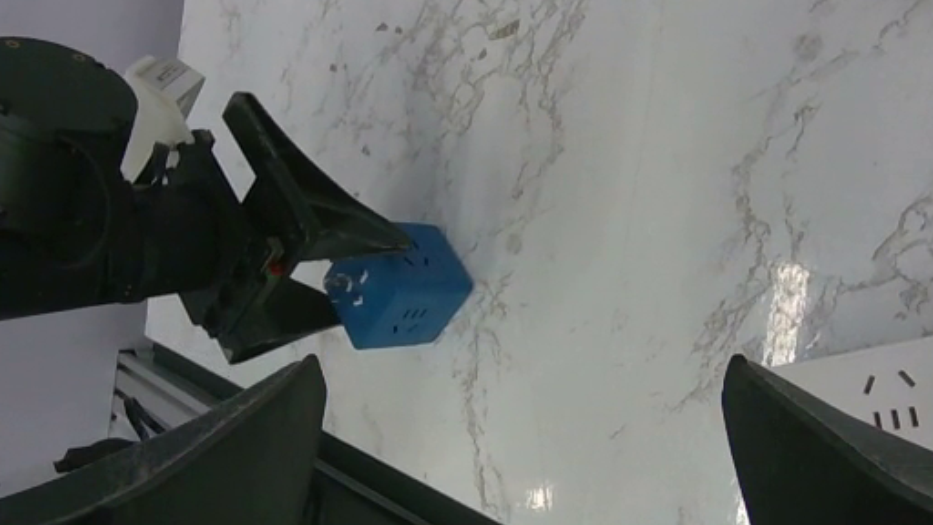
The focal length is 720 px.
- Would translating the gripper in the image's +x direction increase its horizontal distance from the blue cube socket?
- yes
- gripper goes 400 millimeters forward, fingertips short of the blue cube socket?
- no
